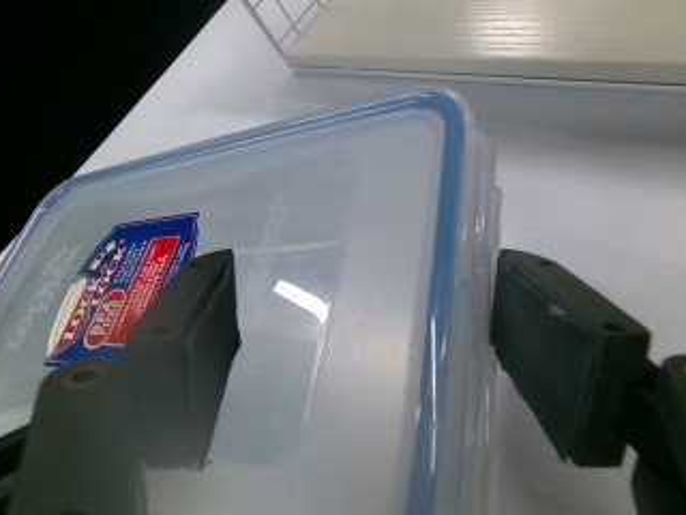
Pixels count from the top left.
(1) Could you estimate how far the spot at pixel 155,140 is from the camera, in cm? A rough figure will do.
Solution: 36 centimeters
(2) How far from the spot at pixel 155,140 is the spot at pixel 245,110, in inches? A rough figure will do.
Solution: 4 inches
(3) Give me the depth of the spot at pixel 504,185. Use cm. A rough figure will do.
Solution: 18 centimeters
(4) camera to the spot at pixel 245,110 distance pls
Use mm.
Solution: 307 millimeters
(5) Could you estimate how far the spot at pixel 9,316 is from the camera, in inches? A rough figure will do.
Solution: 7 inches
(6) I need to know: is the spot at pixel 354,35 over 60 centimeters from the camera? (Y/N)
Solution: N
